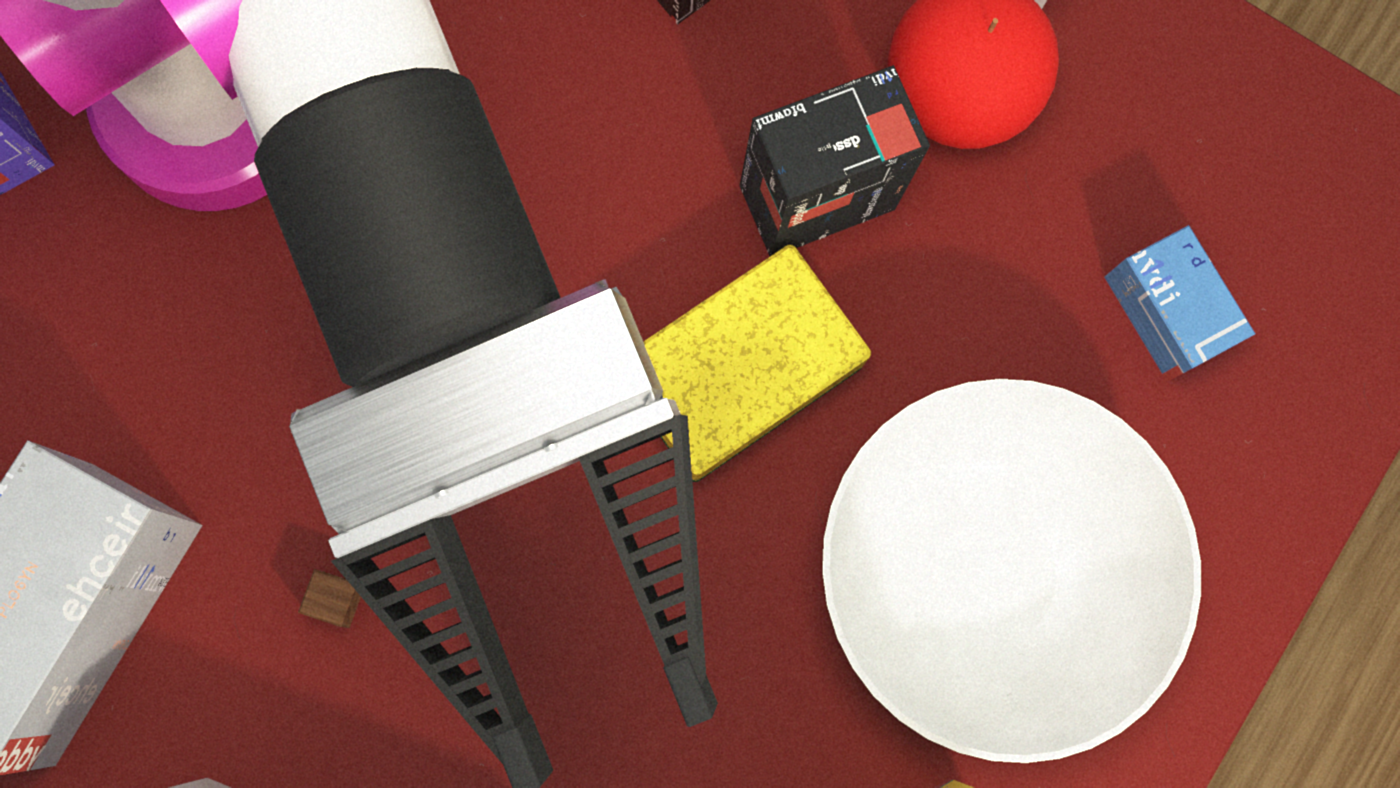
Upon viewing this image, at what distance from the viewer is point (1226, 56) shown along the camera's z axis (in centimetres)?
75.7

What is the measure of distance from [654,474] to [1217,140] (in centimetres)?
33.8

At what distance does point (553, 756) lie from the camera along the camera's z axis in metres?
0.68

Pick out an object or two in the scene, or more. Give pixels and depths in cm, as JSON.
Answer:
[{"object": "box", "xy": [831, 160], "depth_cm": 63.9}, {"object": "cube", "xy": [330, 599], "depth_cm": 66.8}]

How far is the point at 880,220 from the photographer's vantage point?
73.4cm

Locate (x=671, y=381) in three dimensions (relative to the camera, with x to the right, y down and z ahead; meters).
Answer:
(-0.013, -0.006, 0.682)

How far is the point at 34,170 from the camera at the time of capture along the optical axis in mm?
716

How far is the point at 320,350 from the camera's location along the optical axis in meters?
0.71

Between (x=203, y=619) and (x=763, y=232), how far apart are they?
0.33 m

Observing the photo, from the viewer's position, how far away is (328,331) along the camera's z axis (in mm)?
406

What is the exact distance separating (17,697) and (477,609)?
29.3 centimetres

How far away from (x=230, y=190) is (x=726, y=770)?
0.36 m

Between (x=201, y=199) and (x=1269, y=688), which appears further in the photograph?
(x=1269, y=688)

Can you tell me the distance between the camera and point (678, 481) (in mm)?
405

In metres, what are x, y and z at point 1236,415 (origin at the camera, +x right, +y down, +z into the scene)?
(0.267, 0.011, 0.722)

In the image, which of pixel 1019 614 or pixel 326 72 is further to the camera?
pixel 1019 614

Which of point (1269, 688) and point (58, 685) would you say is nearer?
point (58, 685)

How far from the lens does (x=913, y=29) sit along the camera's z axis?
0.69 metres
